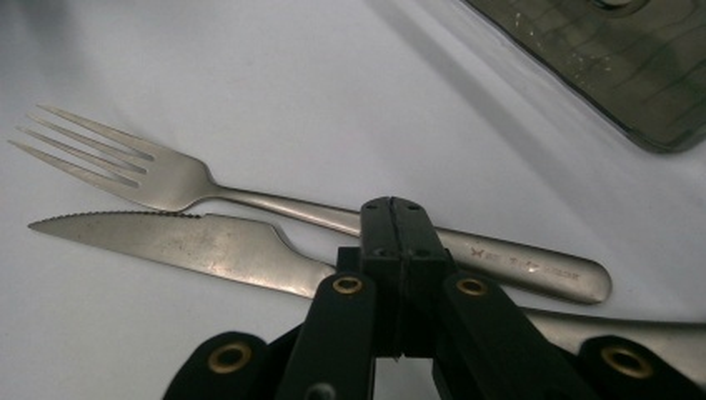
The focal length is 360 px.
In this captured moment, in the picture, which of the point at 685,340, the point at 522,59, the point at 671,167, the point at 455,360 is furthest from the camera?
the point at 522,59

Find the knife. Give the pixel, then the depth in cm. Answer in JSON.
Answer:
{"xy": [192, 242], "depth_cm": 12.5}

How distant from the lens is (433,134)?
0.128 meters

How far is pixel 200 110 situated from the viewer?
15.0 cm

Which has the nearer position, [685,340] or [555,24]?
[685,340]

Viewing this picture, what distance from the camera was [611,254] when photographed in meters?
0.103

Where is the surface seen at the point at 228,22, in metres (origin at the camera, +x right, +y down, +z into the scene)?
(-0.058, -0.083, 0.169)

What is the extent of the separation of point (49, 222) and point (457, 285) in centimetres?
15.2

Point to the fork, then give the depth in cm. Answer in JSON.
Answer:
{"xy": [250, 195], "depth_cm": 12.7}

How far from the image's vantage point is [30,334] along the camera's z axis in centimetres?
12.1

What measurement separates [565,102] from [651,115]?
0.084ft

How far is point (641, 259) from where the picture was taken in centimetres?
10.2

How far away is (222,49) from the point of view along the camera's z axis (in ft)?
0.533

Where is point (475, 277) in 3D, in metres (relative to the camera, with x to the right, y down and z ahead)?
(0.024, 0.015, 0.070)

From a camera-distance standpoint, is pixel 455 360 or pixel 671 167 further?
pixel 671 167

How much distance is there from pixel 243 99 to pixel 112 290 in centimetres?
8.5

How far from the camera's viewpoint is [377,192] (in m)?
0.123

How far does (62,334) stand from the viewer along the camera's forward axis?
0.120 meters

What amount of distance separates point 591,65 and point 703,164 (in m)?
0.044
